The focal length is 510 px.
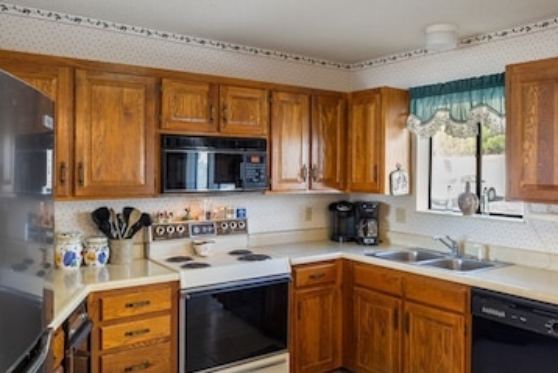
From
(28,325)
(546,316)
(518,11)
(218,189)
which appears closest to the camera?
(28,325)

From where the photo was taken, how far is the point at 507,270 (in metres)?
2.97

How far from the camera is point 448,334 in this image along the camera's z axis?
9.52ft

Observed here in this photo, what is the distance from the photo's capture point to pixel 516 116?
2.79 meters

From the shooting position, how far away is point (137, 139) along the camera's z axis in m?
3.23

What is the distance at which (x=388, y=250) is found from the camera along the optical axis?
3774mm

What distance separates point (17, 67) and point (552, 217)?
10.4 feet

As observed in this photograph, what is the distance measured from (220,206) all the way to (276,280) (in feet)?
2.58

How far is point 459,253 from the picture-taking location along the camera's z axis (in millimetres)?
3486

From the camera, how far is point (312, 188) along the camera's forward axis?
3951 mm

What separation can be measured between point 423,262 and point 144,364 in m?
1.90

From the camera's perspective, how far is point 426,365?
9.99 ft

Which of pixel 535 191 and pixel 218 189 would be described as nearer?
pixel 535 191

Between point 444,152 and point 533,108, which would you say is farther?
point 444,152

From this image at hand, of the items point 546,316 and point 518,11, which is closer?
point 546,316

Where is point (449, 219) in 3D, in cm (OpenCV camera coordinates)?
(127, 24, 366)

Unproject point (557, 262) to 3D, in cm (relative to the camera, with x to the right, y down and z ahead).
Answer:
(170, 47, 295)

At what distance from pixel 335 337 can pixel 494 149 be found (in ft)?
5.80

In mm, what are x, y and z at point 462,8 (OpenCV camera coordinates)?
(1074, -1037, 2883)

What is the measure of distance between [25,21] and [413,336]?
3.05 metres

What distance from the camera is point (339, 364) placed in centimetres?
369

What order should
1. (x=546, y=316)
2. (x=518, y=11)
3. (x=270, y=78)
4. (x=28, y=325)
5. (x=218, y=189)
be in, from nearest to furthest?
1. (x=28, y=325)
2. (x=546, y=316)
3. (x=518, y=11)
4. (x=218, y=189)
5. (x=270, y=78)

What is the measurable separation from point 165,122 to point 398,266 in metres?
1.76
